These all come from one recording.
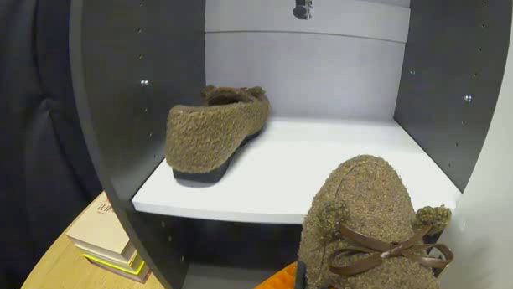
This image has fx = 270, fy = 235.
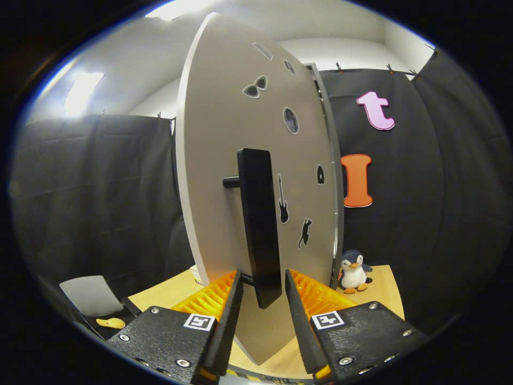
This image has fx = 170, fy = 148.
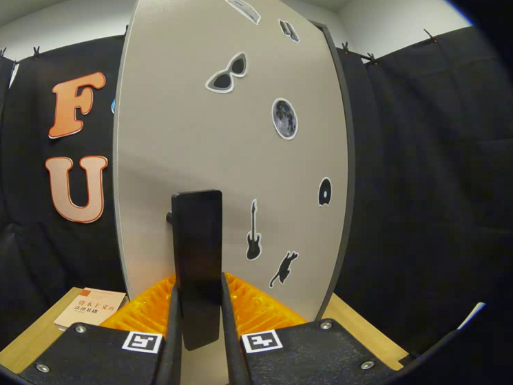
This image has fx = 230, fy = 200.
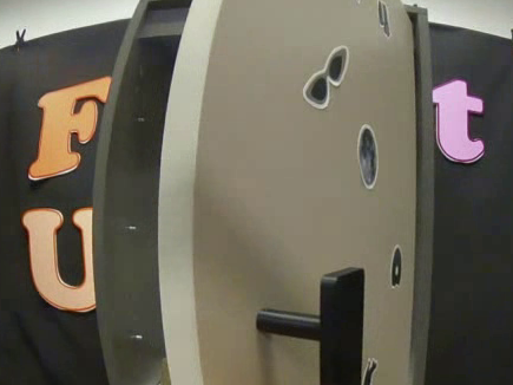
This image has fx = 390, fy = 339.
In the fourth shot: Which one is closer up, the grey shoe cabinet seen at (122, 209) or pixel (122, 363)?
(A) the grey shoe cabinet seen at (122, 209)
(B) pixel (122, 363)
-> B
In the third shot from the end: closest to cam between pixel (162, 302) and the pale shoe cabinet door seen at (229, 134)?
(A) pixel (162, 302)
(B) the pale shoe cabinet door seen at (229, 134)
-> B
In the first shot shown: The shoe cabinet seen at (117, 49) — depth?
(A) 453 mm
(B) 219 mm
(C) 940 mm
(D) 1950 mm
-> B
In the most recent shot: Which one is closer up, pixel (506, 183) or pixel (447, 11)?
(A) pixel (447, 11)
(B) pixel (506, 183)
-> B
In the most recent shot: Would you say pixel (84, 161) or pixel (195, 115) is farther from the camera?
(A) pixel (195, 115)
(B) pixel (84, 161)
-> B
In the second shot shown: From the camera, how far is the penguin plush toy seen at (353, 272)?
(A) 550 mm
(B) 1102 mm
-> A
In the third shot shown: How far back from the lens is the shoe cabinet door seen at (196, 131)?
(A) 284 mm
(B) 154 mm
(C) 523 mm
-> B
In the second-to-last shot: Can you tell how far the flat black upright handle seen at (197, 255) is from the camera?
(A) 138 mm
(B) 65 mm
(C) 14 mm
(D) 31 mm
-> A
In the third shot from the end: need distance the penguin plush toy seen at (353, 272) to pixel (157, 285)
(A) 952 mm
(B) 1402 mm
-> A
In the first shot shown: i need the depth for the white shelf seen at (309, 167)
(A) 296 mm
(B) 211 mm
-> A
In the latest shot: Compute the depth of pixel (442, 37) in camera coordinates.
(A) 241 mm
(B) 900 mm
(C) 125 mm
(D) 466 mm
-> B
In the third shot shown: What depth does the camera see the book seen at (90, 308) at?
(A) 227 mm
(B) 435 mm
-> B
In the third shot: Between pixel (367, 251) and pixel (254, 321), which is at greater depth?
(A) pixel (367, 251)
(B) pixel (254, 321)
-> A
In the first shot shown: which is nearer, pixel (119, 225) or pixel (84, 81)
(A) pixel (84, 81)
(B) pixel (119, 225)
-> A
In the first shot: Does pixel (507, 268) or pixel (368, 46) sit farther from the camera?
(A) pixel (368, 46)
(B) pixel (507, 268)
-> A
